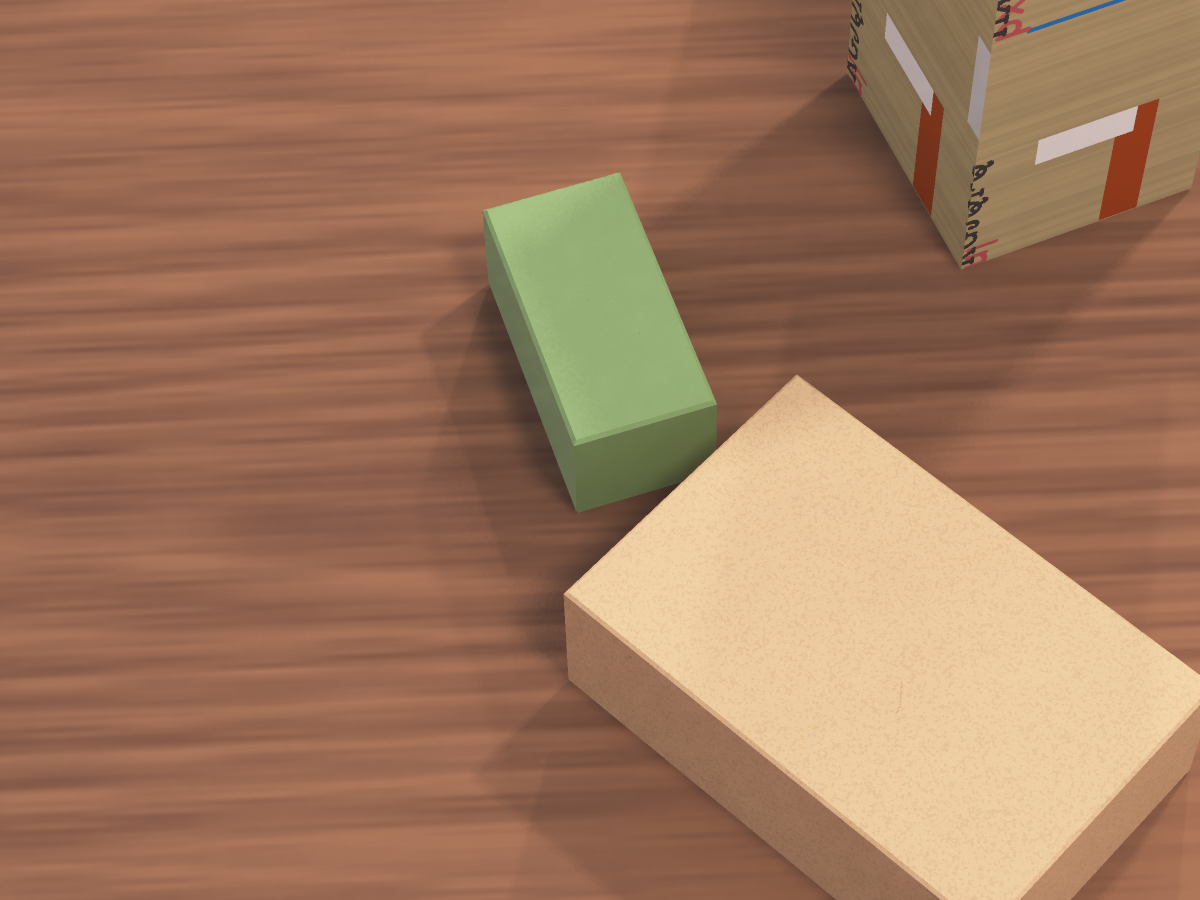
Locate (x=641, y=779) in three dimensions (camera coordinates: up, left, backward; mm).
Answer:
(-77, -10, -729)

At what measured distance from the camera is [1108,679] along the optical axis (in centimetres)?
69.2

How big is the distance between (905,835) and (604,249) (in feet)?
0.573

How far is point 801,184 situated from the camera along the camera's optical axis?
2.683 feet

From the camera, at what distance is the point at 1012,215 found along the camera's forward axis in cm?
79.0

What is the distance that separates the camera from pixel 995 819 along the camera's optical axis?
67.5 cm

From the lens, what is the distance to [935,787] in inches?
26.72

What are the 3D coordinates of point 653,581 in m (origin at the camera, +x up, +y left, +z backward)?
(-0.030, -0.012, -0.707)

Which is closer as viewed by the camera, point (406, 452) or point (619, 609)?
point (619, 609)

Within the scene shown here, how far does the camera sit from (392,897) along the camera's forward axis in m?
0.714

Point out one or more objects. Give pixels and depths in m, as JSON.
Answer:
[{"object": "block", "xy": [599, 341], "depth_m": 0.754}]

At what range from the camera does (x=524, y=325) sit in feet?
2.499

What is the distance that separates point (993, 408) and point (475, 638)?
0.143 meters

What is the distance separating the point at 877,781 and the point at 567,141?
223mm

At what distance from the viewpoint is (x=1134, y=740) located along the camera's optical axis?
2.244 feet

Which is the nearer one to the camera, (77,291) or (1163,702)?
(1163,702)

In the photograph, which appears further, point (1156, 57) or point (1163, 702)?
point (1156, 57)

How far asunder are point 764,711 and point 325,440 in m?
0.150
